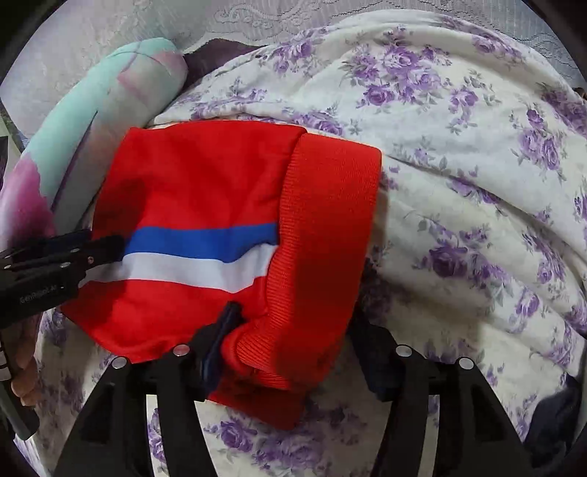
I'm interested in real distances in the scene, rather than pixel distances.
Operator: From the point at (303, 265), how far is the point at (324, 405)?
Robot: about 0.075 meters
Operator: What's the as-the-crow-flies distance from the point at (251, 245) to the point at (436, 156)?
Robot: about 0.117 meters
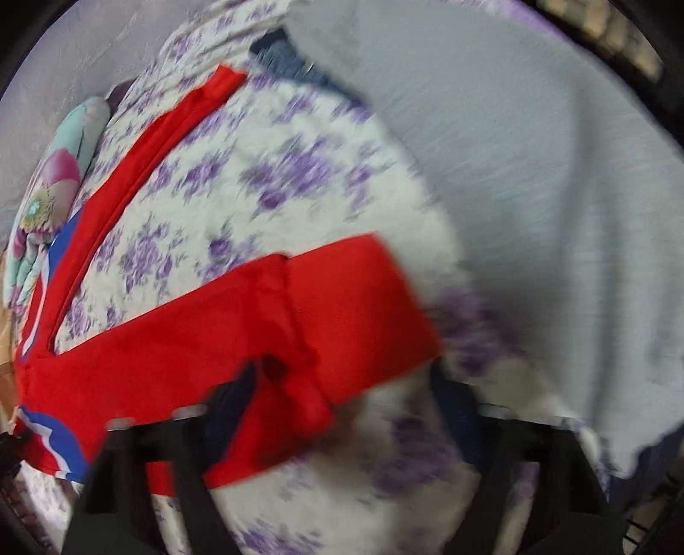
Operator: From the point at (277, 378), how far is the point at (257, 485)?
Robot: about 0.068 meters
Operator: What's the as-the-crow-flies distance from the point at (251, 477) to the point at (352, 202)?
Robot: about 0.164 meters
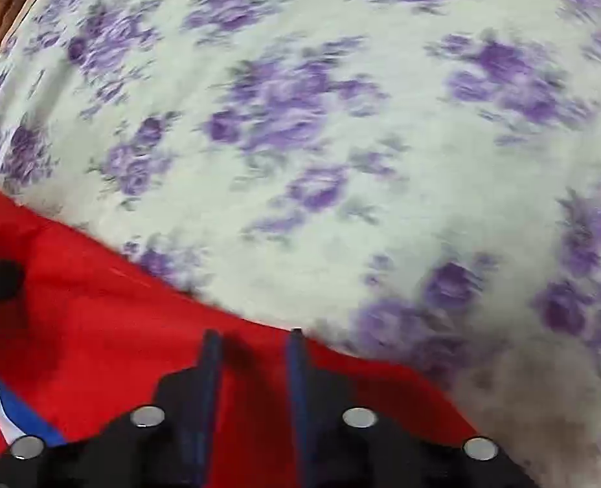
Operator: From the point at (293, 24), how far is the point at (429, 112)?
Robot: about 0.087 meters
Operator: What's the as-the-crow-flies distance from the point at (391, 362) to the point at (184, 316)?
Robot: about 0.071 meters
